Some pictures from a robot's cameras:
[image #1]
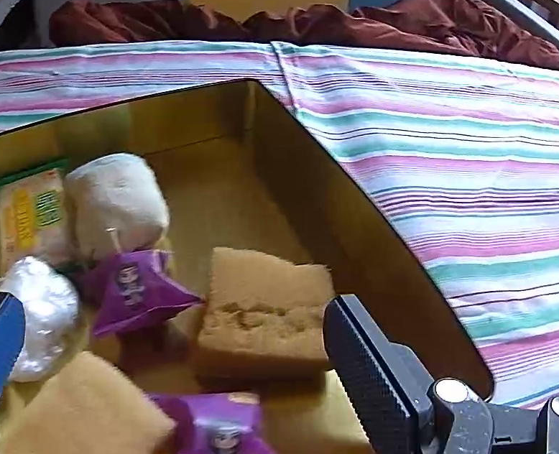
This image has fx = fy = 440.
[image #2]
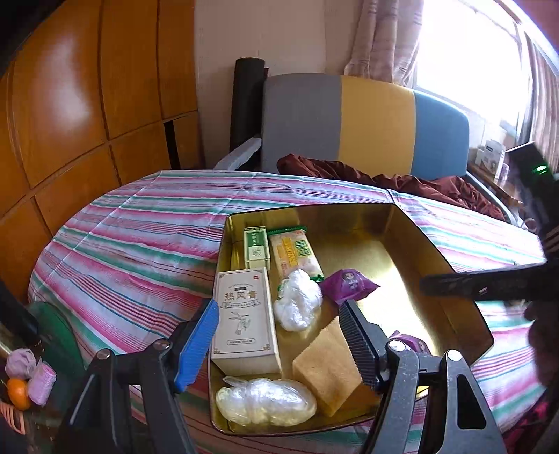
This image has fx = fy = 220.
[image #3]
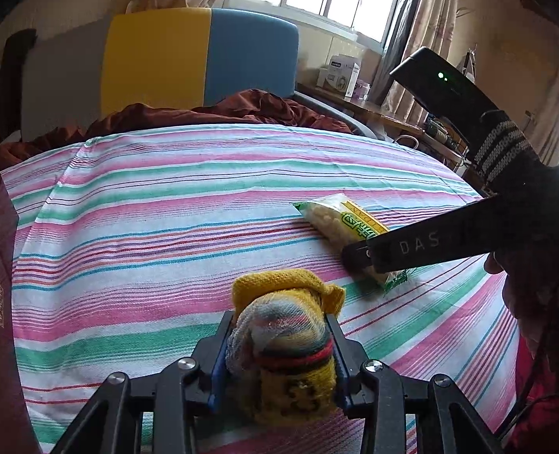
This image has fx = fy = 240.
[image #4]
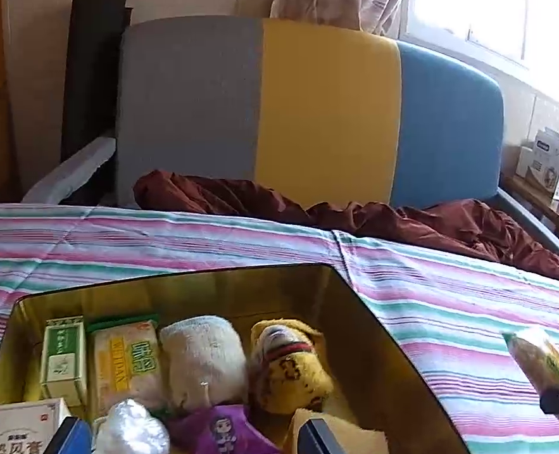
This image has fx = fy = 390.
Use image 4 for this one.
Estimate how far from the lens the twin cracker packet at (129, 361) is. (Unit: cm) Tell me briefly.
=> Looks like 24.7 centimeters.
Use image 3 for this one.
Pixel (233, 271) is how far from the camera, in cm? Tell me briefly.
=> 14.5 centimeters from the camera.
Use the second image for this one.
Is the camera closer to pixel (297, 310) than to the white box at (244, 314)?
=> No.
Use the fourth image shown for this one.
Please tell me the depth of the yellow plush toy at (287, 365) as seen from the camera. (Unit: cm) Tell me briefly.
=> 23.8 centimeters or so.
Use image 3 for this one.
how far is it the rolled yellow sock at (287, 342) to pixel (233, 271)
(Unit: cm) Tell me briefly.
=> I get 8.2 centimeters.
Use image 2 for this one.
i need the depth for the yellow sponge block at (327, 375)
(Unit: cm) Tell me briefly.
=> Somewhere near 13.7 centimeters.
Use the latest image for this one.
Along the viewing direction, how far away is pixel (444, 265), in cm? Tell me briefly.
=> Somewhere near 51.8 centimeters.
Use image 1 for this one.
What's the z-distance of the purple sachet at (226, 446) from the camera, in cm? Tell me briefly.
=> It's about 15.4 centimeters away.
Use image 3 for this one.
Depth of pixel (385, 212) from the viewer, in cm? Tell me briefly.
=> Estimated at 25.7 centimeters.
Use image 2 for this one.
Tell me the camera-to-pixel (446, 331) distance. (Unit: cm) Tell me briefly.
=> About 18.7 centimeters from the camera.
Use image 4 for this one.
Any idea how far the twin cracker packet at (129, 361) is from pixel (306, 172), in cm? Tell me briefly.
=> Straight line: 83.0 centimeters.
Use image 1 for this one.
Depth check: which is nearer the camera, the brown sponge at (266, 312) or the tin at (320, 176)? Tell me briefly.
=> Pretty sure it's the brown sponge.
